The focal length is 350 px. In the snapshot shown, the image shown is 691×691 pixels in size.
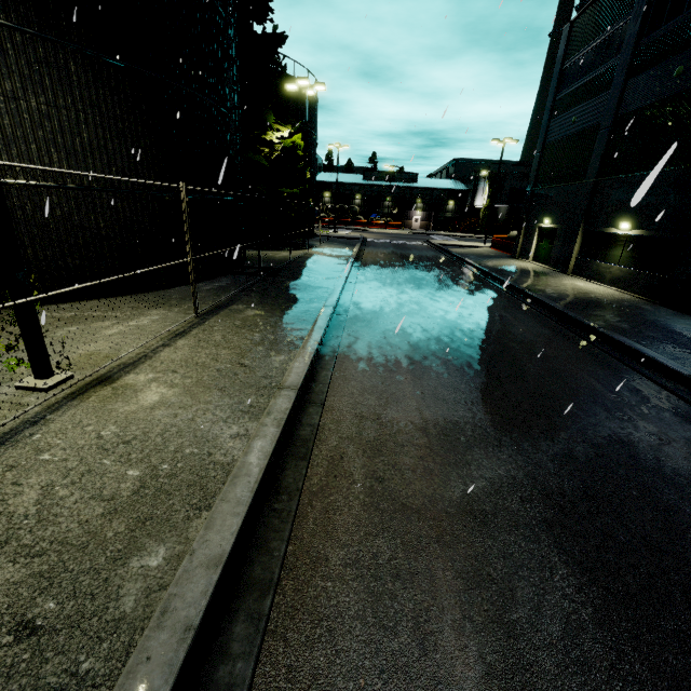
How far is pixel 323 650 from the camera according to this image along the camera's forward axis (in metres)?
2.46

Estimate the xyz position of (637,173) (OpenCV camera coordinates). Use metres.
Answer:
(13.15, -7.75, 15.55)

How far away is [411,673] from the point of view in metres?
2.37

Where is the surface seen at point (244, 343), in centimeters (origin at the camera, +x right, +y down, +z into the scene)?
(-228, -4, 780)

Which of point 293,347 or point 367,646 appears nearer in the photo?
point 367,646

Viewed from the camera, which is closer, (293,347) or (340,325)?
(293,347)

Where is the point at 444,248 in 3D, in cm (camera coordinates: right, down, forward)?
(868, -849, 3036)

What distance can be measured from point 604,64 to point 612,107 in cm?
385

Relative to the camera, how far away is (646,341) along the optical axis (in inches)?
398

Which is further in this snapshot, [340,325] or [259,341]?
[340,325]

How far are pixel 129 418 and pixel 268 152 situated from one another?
73.6 feet

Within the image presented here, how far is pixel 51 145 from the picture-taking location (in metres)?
8.36

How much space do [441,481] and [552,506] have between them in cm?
120

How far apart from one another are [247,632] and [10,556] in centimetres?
240

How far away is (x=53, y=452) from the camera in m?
4.12

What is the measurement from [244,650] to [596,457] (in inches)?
187

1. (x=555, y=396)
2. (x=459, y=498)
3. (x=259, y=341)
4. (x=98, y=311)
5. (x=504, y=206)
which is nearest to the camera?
(x=459, y=498)

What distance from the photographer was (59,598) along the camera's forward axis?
2857 millimetres

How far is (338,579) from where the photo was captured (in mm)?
2941

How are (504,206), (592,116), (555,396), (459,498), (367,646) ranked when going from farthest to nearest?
(504,206) → (592,116) → (555,396) → (459,498) → (367,646)

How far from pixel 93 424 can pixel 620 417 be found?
316 inches

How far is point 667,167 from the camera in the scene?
14.3m

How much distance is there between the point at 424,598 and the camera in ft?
9.30
